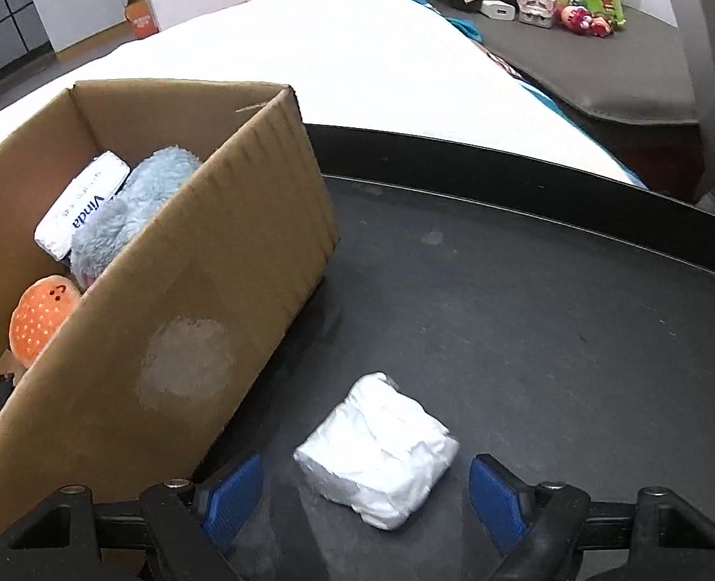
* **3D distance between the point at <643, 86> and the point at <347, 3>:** 0.349 m.
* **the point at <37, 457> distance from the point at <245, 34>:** 0.531 m.
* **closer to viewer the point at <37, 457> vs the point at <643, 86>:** The point at <37, 457>.
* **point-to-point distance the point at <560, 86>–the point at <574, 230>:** 0.232 m.
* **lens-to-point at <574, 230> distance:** 0.225 m.
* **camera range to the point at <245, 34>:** 0.494 m.
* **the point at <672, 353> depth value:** 0.176 m.
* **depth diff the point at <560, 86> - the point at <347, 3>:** -0.128 m.
